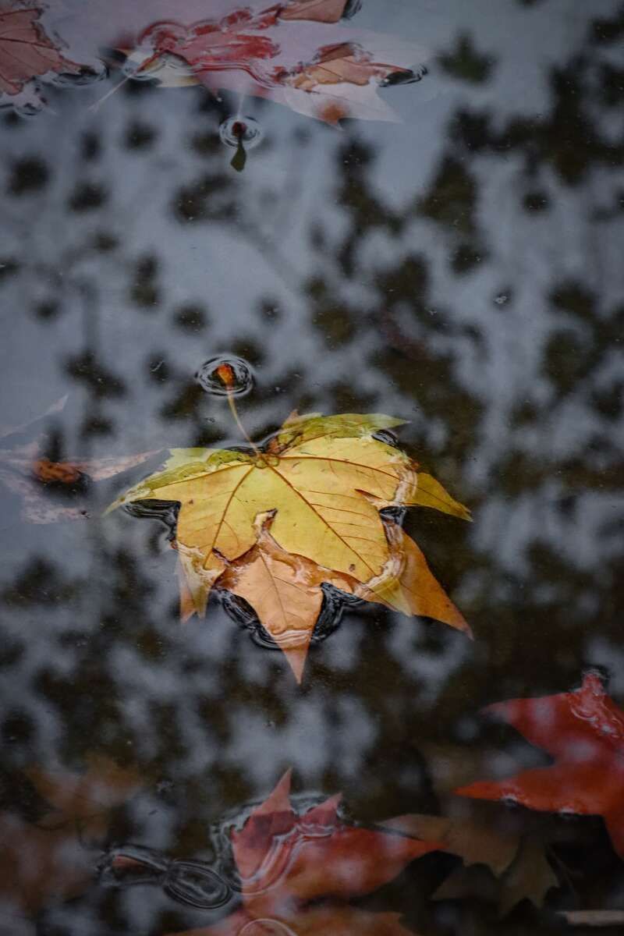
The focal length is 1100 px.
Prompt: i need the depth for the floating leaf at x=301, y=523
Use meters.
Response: Estimated at 0.473 m.

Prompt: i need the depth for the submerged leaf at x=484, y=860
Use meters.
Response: Estimated at 0.452 m.

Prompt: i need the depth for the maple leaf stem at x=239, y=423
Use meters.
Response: Estimated at 0.529 m.

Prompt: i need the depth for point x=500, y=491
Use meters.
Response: Estimated at 0.519 m.

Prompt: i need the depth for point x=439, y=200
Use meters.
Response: Estimated at 0.600 m.

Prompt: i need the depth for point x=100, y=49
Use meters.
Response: Estimated at 0.640 m.

